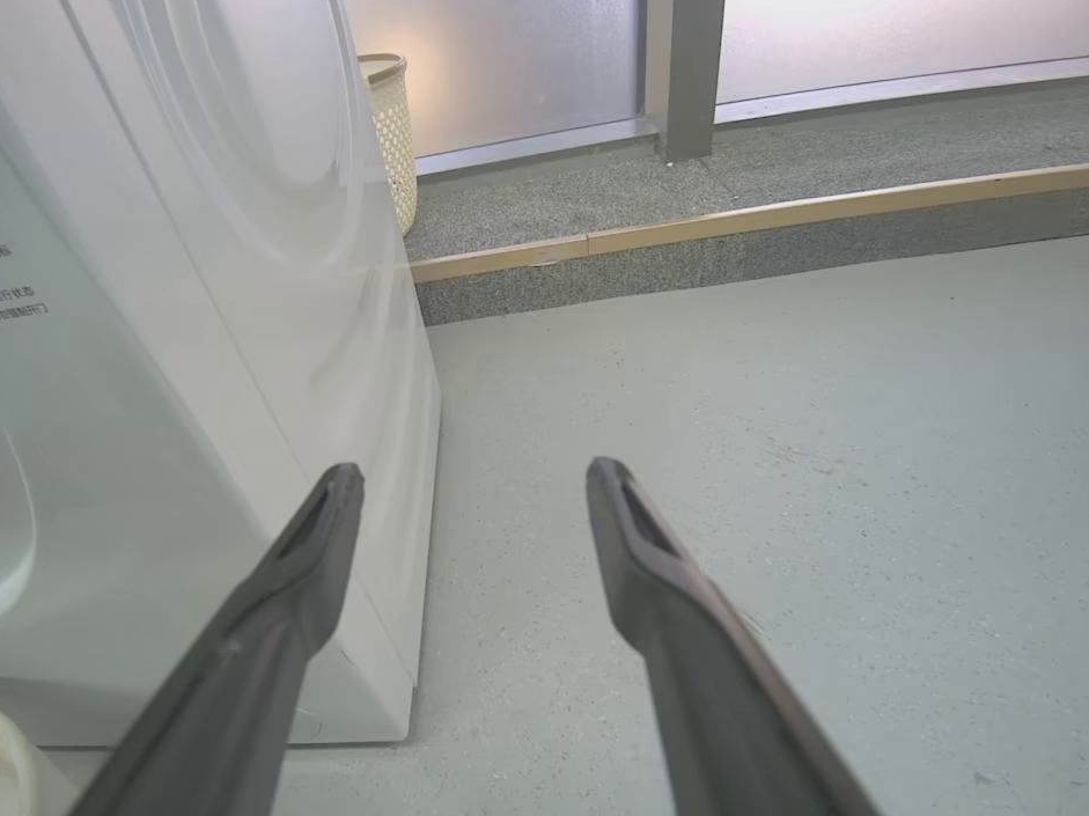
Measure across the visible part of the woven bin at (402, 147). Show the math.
Actual size ≈ 22.0 cm
Opposite edges: (380, 54), (416, 200)
Size in pixels = √((416 − 380)² + (200 − 54)²) = 150 px
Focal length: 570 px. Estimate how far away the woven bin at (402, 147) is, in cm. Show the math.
Distance from the camera = focal length × actual size / size in pixels = 570 × 22.0 / 150 = 83.6 cm
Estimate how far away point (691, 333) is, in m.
0.869
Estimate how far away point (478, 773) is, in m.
0.463
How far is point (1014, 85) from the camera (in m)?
0.996
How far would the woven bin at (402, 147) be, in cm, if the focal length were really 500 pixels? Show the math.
Distance from the camera = focal length × actual size / size in pixels = 500 × 22.0 / 150 = 73.3 cm
